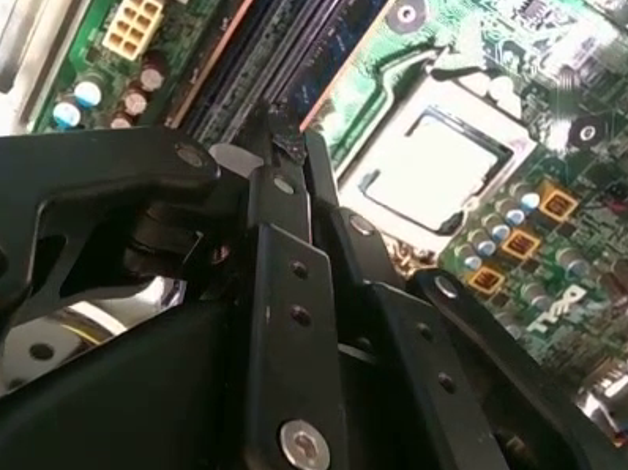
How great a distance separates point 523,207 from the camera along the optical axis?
0.710ft

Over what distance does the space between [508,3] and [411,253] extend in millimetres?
89

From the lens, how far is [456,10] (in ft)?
0.594

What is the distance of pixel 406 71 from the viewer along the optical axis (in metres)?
0.189

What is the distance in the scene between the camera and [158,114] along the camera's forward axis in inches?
7.01

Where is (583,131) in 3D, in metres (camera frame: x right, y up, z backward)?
(0.087, 0.034, -0.209)

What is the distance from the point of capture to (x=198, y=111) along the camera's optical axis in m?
0.189

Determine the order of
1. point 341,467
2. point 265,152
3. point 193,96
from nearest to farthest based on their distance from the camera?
point 341,467 < point 265,152 < point 193,96

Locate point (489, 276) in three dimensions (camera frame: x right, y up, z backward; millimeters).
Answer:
(63, -15, -232)

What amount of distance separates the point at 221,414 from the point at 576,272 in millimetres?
195

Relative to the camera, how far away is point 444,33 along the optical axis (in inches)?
7.26

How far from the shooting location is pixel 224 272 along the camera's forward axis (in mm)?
107

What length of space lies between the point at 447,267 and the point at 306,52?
95mm

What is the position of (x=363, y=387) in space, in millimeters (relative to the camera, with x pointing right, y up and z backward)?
(7, -21, -89)

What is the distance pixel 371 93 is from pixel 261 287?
0.120 metres

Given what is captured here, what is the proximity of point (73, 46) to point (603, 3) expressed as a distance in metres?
0.156

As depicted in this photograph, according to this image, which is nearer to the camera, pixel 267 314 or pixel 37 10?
pixel 267 314

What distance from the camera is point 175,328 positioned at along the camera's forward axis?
8.1 centimetres

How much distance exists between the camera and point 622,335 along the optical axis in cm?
26.4

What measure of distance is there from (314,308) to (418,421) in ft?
0.066

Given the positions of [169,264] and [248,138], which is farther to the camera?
[248,138]

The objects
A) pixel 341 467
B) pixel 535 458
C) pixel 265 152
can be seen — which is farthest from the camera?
pixel 265 152

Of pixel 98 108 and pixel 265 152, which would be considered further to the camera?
pixel 98 108
